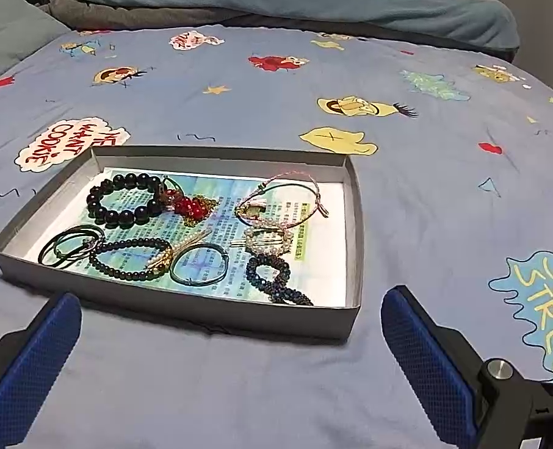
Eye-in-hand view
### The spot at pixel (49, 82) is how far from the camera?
That's 65 cm.

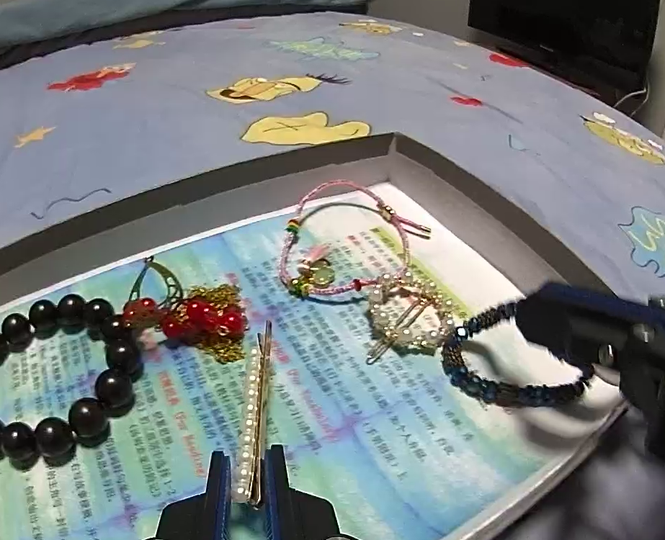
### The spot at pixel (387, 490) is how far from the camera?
That's 13 cm.

